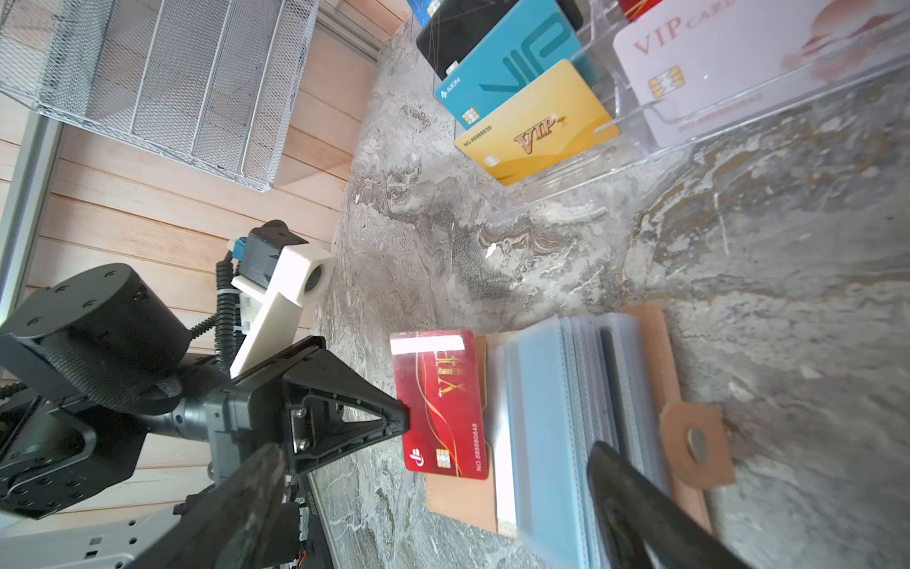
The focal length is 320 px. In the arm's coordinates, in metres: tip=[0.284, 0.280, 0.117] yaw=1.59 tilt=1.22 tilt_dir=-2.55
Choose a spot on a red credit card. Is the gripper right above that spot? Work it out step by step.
Red credit card: at (437, 384)
Spot straight below the gripper: (568, 453)
Gap right in the picture ~ -0.072 m
Gap up in the picture ~ 0.033 m
Picture right, in the arm's axes = (cos(yaw), sin(yaw)) = (cos(1.59), sin(1.59)) = (-0.019, 1.000)
Picture up, in the arm's axes = (-sin(yaw), cos(yaw)) = (-1.000, -0.019)
Move = gap right * picture right + gap up * picture up = -0.072 * (-0.019, 1.000) + 0.033 * (-1.000, -0.019) = (-0.032, -0.073) m
New position = tip + move = (0.284, 0.280) + (-0.032, -0.073) = (0.252, 0.207) m
Length of the move = sqrt((-0.032)**2 + (-0.073)**2) = 0.080 m
Lined up (within 0.02 m)? 0.080 >= 0.02, so no
